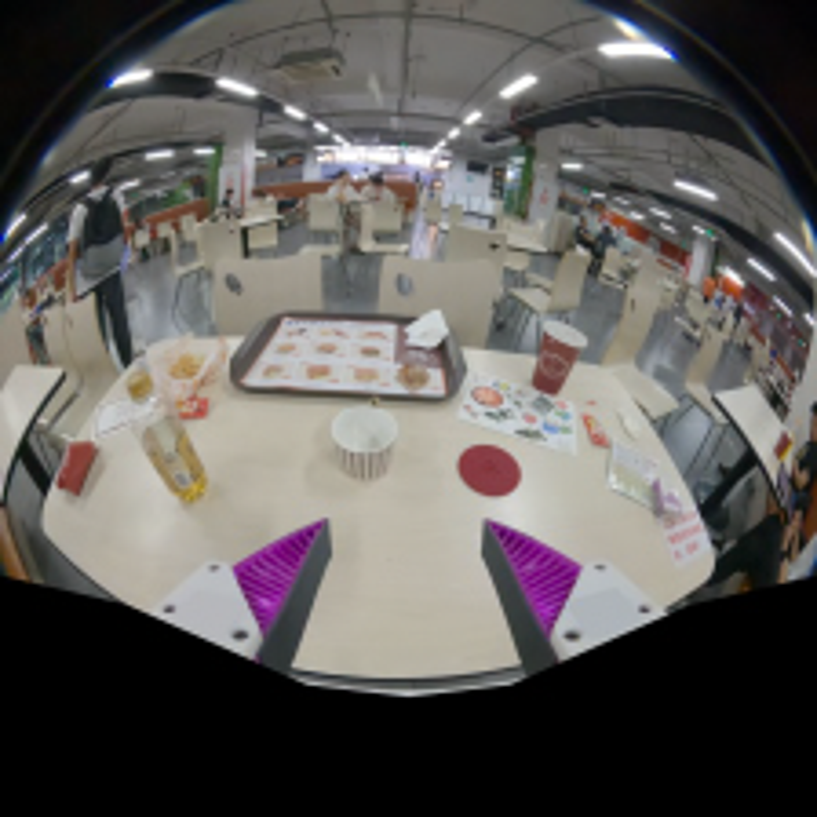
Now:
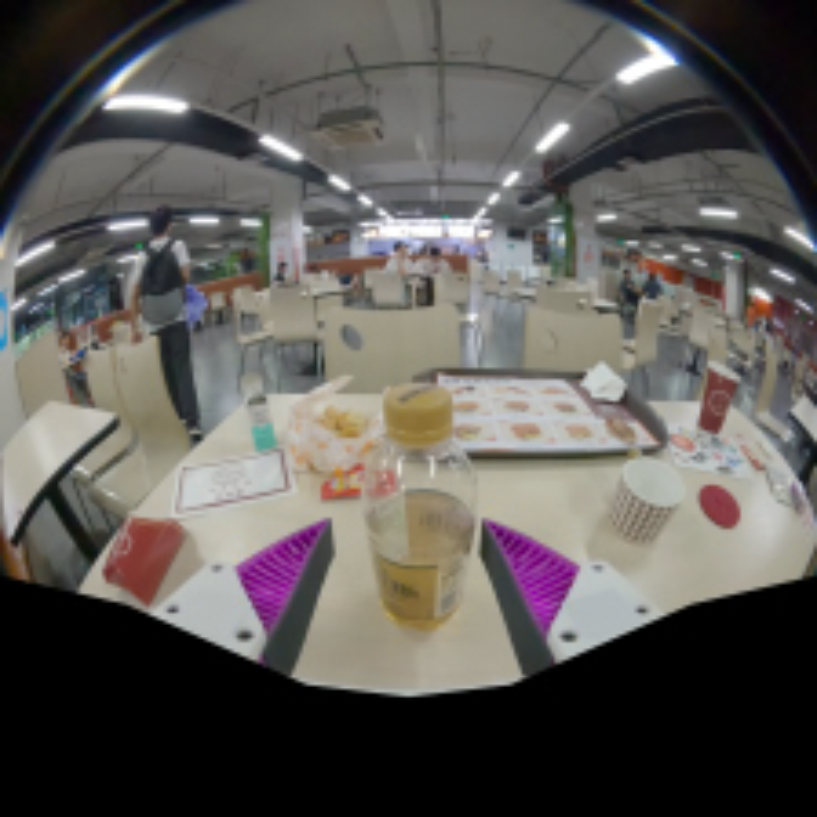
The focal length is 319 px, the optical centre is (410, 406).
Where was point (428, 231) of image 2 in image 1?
[384, 157]
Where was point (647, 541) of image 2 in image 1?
[365, 480]
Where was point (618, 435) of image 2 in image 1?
[405, 381]
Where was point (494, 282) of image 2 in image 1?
[437, 213]
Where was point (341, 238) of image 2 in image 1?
[294, 162]
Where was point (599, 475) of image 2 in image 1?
[359, 416]
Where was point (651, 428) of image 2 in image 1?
[448, 378]
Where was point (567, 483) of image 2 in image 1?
[324, 418]
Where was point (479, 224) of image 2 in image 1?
[438, 154]
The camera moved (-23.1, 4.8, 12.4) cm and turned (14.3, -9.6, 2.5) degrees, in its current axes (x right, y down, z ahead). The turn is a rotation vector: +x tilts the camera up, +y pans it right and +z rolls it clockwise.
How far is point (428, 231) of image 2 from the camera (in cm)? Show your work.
Same point in image 1: (384, 157)
Lens distortion: too large to triangulate
Depth by eye ≈ 637.3 cm
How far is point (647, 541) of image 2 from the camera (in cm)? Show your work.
Same point in image 1: (365, 480)
Lens distortion: too large to triangulate
Depth by eye ≈ 23.2 cm
